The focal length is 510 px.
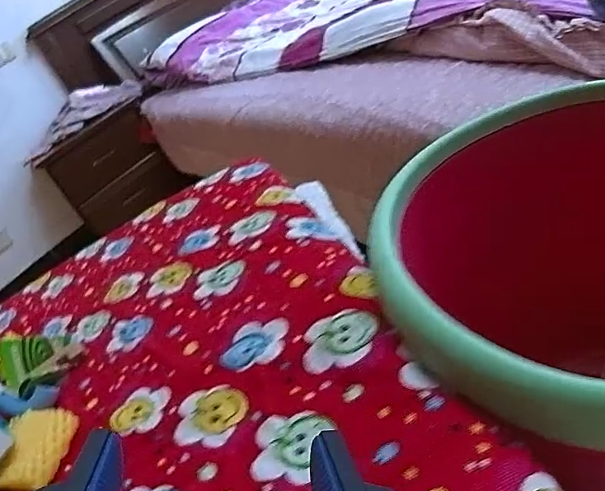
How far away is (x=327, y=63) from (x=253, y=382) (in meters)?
1.033

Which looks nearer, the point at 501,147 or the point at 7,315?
the point at 501,147

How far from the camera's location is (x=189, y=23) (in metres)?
2.011

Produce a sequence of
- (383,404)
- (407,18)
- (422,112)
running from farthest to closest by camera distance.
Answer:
(407,18) > (422,112) > (383,404)

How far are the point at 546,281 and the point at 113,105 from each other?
1.759 metres

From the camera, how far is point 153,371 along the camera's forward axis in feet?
0.931

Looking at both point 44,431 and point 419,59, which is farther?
point 419,59

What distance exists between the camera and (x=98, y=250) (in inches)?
19.34

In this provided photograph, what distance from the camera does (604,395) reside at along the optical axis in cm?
14.5

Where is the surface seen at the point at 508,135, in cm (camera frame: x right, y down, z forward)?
(14.1, -7.6, 32.1)

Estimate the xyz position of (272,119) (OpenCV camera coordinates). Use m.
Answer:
(-0.058, -0.270, 1.065)

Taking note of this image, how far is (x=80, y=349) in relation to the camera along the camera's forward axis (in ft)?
1.086

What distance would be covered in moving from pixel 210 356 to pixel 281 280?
0.205ft

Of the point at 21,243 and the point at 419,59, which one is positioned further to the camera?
the point at 21,243

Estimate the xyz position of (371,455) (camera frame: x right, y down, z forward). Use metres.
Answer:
(0.028, 0.079, 0.182)

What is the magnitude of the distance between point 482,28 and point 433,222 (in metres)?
0.574

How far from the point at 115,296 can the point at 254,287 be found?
144 millimetres

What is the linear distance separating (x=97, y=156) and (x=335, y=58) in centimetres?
103.5

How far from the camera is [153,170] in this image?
1.870m

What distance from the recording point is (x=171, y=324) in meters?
0.319

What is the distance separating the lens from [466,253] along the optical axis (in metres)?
0.331

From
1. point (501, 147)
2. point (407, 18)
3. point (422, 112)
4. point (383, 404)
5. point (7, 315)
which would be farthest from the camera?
point (407, 18)

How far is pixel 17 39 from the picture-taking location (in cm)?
176.2
